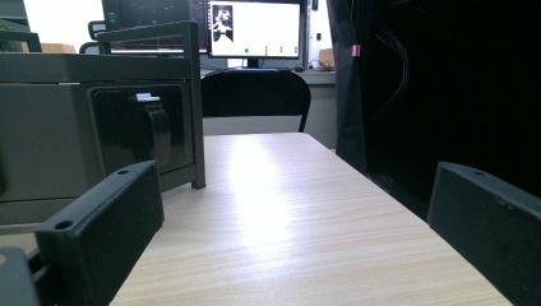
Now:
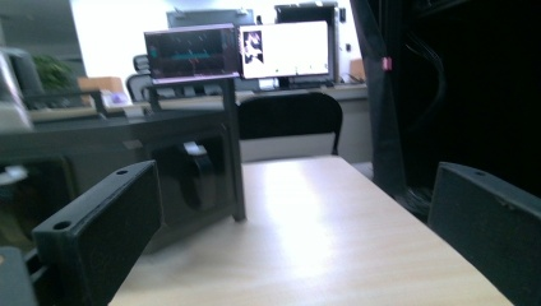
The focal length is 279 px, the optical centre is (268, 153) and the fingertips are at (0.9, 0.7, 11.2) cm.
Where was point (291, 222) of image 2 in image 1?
[254, 190]
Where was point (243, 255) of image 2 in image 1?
[198, 221]
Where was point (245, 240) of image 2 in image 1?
[202, 206]
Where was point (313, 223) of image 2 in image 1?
[277, 192]
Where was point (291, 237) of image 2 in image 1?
[254, 204]
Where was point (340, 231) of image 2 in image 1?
[304, 199]
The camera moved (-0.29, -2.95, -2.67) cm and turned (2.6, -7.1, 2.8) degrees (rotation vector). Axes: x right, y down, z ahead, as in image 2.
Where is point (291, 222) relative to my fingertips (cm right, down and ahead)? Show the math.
Match in image 1: (254, 190)
Lens distortion: small
Without the rotation = (254, 190) rotated by (-2.6, 7.1, -2.8) degrees = (291, 203)
Disparity in y = 203 - 222 = -19 px
Pixels from centre = 203 - 153 = 50 px
Depth = (focal length × move down - pixels from centre × move ahead) / disparity = (279 × (-2.95) - 50 × (-2.67)) / (-19) = (-823.05 - (-133.5)) / (-19) = -689.55 / (-19) = 36.3 cm
Right of the camera ≈ 2.9 cm
Down from the camera ≈ 9.1 cm
From the fingertips = (right, down, depth) - fingertips = (2.9, 9.1, 36.3) - (0.9, 0.7, 11.2) = (2.0, 8.4, 25.1) cm
Between the fingers? no
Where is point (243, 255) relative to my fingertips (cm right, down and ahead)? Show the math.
Match in image 1: (198, 221)
Lens distortion: small
Without the rotation = (198, 221) rotated by (-2.6, 7.1, -2.8) degrees = (237, 235)
Disparity in y = 235 - 255 = -20 px
Pixels from centre = 235 - 153 = 82 px
Depth = (focal length × move down - pixels from centre × move ahead) / disparity = (279 × (-2.95) - 82 × (-2.67)) / (-20) = (-823.05 - (-218.94)) / (-20) = -604.11 / (-20) = 30.2 cm
Right of the camera ≈ -2.8 cm
Down from the camera ≈ 11.2 cm
From the fingertips = (right, down, depth) - fingertips = (-2.8, 11.2, 30.2) - (0.9, 0.7, 11.2) = (-3.7, 10.5, 19.0) cm
Between the fingers? no
